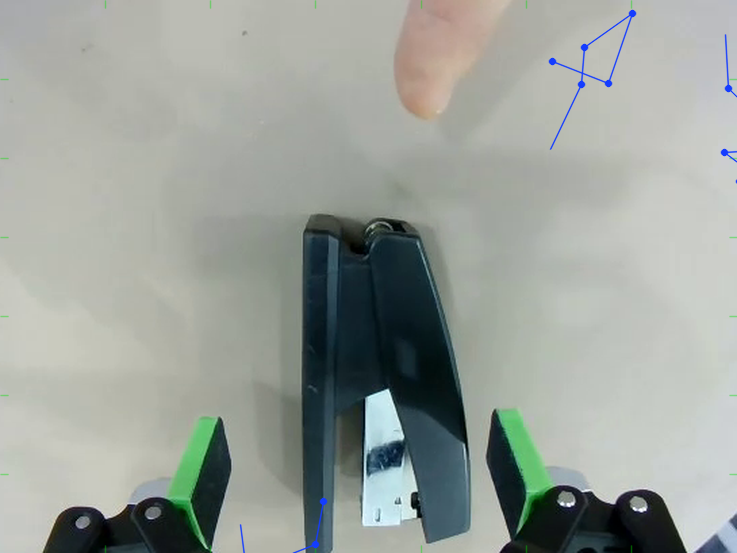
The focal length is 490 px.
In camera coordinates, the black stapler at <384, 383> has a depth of 0.144 m.
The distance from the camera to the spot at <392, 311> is 0.135 m.
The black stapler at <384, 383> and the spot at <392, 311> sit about 0.024 m from each other.
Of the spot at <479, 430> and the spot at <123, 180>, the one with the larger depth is the spot at <479, 430>.
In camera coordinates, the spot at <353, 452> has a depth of 0.180 m.
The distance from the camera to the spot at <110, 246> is 0.159 m.
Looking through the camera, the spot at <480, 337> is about 0.167 m away.
